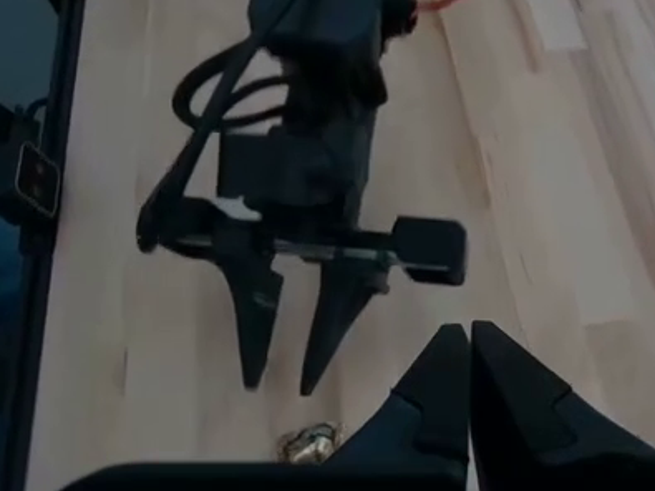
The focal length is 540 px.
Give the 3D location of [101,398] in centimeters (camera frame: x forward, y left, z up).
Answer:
(37.8, 14.7, -10.2)

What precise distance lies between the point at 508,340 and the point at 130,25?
1.748 feet

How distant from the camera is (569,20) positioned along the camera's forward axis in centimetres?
50.4

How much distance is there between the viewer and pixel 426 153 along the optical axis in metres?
0.446

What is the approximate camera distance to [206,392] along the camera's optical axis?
1.229 ft

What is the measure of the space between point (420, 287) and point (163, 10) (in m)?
0.364

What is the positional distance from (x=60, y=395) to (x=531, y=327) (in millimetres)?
326

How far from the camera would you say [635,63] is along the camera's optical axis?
0.477 metres

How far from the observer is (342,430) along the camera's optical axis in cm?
35.7

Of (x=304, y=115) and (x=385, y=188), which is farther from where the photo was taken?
(x=385, y=188)

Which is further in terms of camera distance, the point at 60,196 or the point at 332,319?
the point at 60,196

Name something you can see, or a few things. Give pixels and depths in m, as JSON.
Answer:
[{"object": "loose candy", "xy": [309, 442], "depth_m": 0.352}]

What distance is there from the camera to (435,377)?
76 mm

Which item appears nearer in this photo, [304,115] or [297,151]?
[297,151]

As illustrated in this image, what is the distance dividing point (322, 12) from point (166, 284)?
0.237 m

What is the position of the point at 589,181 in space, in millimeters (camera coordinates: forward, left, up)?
(425, -219, 54)

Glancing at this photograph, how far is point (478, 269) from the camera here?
0.398 metres

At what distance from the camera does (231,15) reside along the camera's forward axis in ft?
1.726
